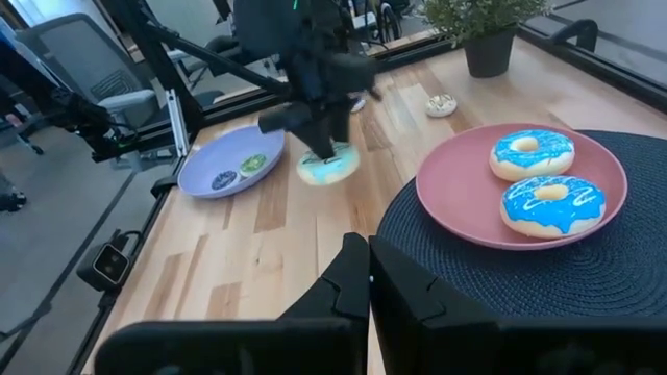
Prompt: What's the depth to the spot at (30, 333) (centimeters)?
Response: 168.0 cm.

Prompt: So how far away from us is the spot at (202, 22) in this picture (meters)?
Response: 3.506 m or so.

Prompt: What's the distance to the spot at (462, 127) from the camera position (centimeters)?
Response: 50.0 cm from the camera.

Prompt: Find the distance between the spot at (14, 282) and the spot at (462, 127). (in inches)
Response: Somewhere around 107.8 in.

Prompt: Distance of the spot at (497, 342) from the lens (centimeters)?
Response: The camera is 3.6 cm from the spot at (497, 342).

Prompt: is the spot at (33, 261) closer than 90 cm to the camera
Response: no

